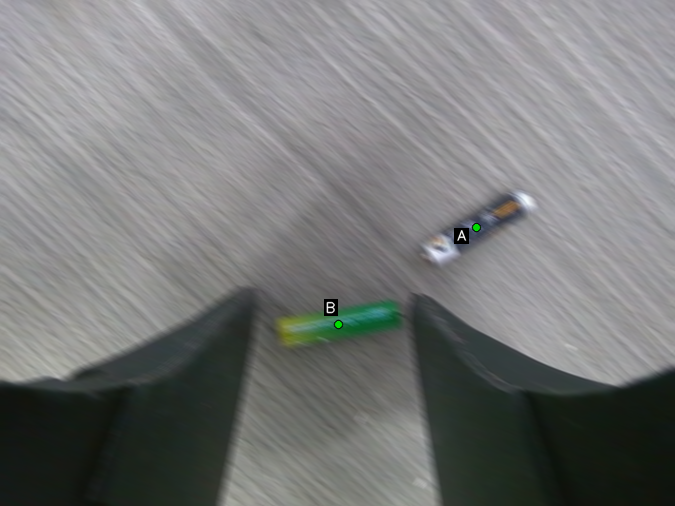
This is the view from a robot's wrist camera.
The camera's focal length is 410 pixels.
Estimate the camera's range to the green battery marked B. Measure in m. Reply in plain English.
Relative to the camera, the green battery marked B sits at a depth of 0.145 m.
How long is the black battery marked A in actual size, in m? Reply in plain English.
The length of the black battery marked A is about 0.043 m.
